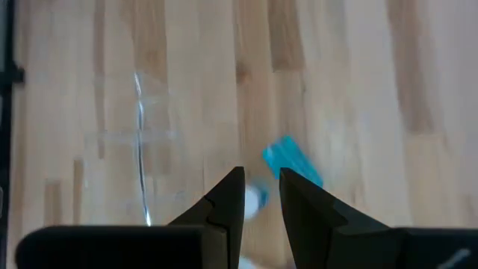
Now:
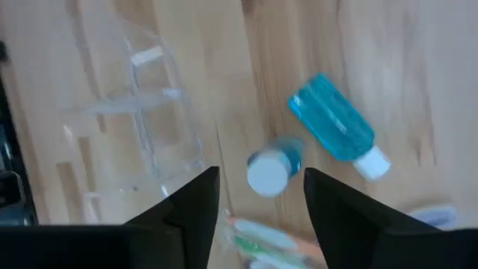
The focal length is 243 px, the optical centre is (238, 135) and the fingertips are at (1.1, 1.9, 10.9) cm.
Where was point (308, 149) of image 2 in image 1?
[273, 190]
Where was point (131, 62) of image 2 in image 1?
[140, 104]
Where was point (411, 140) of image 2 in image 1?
[348, 191]
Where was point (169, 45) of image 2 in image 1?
[174, 97]
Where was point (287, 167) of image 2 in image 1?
[258, 199]
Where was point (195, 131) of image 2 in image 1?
[184, 167]
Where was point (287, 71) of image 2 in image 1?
[263, 130]
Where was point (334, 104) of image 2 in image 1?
[296, 158]
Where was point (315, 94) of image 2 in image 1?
[283, 149]
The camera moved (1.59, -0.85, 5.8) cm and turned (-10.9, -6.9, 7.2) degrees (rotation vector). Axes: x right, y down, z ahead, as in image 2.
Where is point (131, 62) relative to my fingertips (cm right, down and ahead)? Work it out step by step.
Same point in image 1: (140, 104)
Lens distortion: small
Corrected for the turn = (140, 104) rotated by (10.9, 6.9, -7.2) degrees = (164, 69)
Disparity in x = 164 - 131 = 33 px
Pixels from centre = 164 - 238 = -74 px
Depth = (focal length · move right - pixels from centre · move ahead) / disparity = (243 · 1.59 - (-74) · 5.8) / 33 = (386.37 - (-429.2)) / 33 = 815.57 / 33 = 24.7 cm
Right of the camera = (x - centre x) · depth / focal length = (131 - 238) · 24.7 / 243 = -10.9 cm
Down from the camera = (y - centre y) · depth / focal length = (62 - 135) · 24.7 / 243 = -7.4 cm
Offset = (right, down, depth) - fingertips = (-10.9, -7.4, 24.7) - (1.1, 1.9, 10.9) = (-12.0, -9.3, 13.8) cm
If I closed now, would that point be between the fingertips? no
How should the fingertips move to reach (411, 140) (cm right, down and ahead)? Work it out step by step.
Same point in image 1: (348, 191)
Lens distortion: small
Corrected for the turn = (348, 191) rotated by (10.9, 6.9, -7.2) degrees = (386, 129)
Disparity in x = 386 - 411 = -25 px
Pixels from centre = 386 - 238 = 148 px
Depth = (focal length · move right - pixels from centre · move ahead) / disparity = (243 · 1.59 - 148 · 5.8) / (-25) = (386.37 - 858.4) / (-25) = -472.03 / (-25) = 18.9 cm
Right of the camera = (x - centre x) · depth / focal length = (411 - 238) · 18.9 / 243 = 13.5 cm
Down from the camera = (y - centre y) · depth / focal length = (140 - 135) · 18.9 / 243 = 0.4 cm
Offset = (right, down, depth) - fingertips = (13.5, 0.4, 18.9) - (1.1, 1.9, 10.9) = (12.4, -1.5, 8.0) cm
If I closed now, would that point be between the fingertips? no
